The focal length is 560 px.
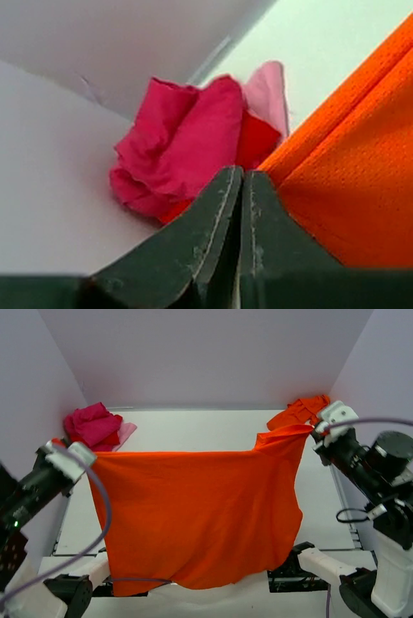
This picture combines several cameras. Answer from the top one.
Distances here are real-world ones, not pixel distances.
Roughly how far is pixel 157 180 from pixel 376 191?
57.4 cm

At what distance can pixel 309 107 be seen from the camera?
0.777m

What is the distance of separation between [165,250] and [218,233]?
1.1cm

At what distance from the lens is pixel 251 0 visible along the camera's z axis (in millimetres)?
889

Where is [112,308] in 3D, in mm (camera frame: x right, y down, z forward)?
(-6, 10, 37)

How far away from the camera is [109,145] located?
831 millimetres

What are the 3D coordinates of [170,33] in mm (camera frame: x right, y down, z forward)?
(-55, -190, 874)

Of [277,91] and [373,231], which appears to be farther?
[277,91]

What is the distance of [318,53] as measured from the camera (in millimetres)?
796

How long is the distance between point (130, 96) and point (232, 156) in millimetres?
277

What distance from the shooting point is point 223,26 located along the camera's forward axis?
0.903m

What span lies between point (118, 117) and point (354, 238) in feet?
2.614

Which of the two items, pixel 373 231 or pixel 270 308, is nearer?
pixel 270 308

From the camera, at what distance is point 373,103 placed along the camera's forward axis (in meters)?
0.132

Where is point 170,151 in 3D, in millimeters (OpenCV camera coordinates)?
(-45, -5, 731)

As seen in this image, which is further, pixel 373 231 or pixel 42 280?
pixel 373 231

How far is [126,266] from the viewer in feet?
0.282

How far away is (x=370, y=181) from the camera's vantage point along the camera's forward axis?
0.144 meters

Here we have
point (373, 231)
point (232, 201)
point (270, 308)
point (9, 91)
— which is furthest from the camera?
point (9, 91)

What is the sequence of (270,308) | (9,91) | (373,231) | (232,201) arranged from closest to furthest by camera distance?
(270,308) → (232,201) → (373,231) → (9,91)

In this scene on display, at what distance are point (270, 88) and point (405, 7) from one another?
222mm

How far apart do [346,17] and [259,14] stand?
0.171m

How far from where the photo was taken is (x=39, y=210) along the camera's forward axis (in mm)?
619
